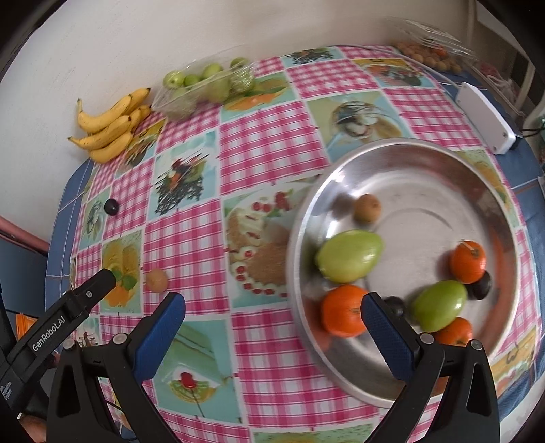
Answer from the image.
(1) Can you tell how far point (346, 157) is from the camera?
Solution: approx. 0.165m
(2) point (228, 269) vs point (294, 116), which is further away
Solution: point (294, 116)
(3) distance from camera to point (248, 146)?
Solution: approx. 0.241m
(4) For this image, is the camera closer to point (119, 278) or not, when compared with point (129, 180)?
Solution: yes
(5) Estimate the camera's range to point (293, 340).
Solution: approx. 0.162m
